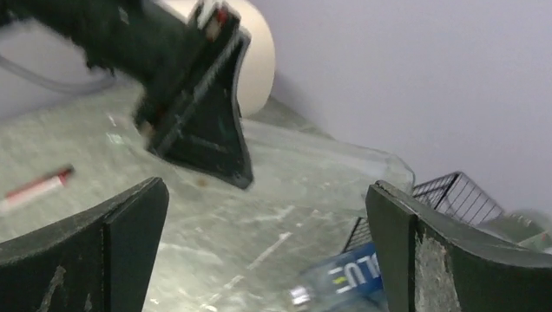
<question>Is the held bottle near column 323, row 163 more than 20 cm from where the picture was taken? Reply YES or NO.</question>
<answer>YES.</answer>
<question>Is the point at column 242, row 260 more than 30 cm from where the picture was taken? Reply YES or NO.</question>
<answer>YES.</answer>
<question>Is the rack near column 461, row 191 more than 30 cm from where the picture was taken? Reply YES or NO.</question>
<answer>YES.</answer>
<question>Is the point at column 0, row 86 more than 30 cm from where the picture was taken? Reply YES or NO.</question>
<answer>YES.</answer>
<question>Is the point at column 195, row 148 more than 40 cm from where the picture was taken? Reply YES or NO.</question>
<answer>NO.</answer>
<question>Is the point at column 14, row 159 more than 30 cm from where the picture was taken? Reply YES or NO.</question>
<answer>YES.</answer>
<question>How far away does the point at column 487, row 13 sit from the point where this was shot?</question>
<answer>55.3 cm.</answer>
<question>How far does the point at column 13, row 202 lie from the point of view of this shot?</question>
<answer>56.3 cm.</answer>
